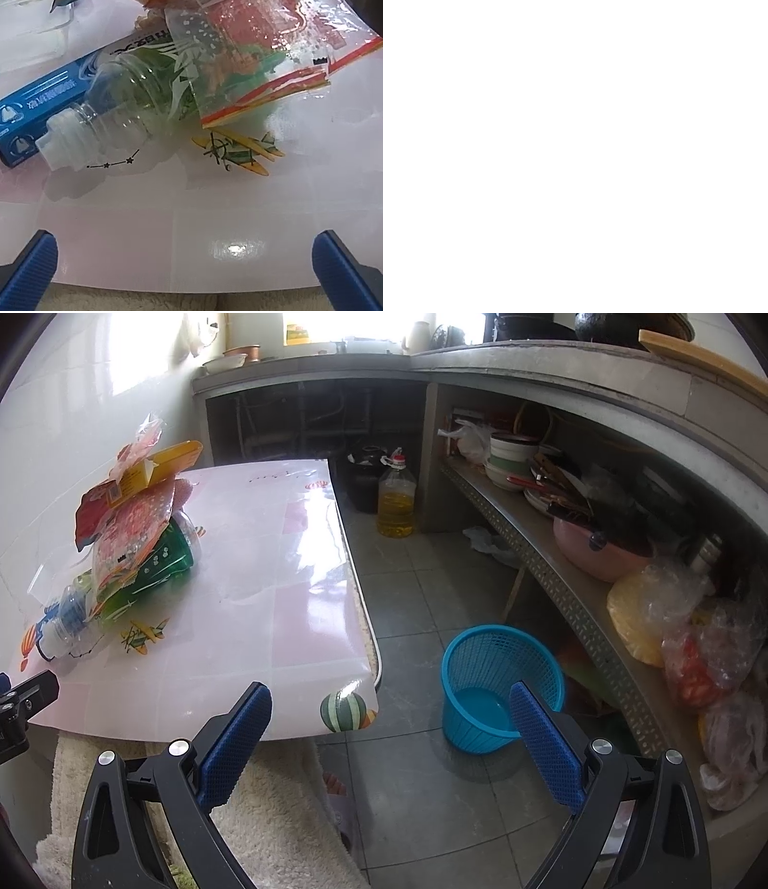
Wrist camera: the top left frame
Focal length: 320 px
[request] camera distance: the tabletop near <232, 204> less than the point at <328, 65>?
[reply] no
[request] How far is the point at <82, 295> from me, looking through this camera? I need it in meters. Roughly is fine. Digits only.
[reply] 0.18
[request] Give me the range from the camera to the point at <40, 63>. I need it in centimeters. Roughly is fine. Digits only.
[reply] 31
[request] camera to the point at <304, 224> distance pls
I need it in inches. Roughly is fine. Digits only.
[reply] 8
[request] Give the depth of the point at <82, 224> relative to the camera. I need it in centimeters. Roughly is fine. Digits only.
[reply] 20
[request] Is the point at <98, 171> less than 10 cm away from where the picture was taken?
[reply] no
